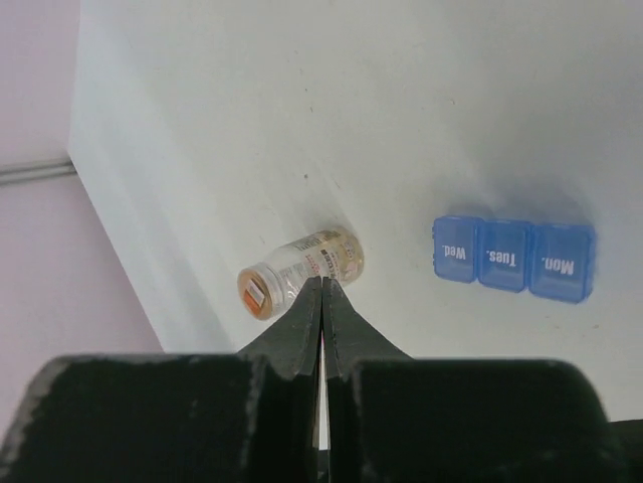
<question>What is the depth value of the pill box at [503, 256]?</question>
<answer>Its depth is about 219 mm.</answer>
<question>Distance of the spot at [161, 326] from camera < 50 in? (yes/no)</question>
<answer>Yes.</answer>
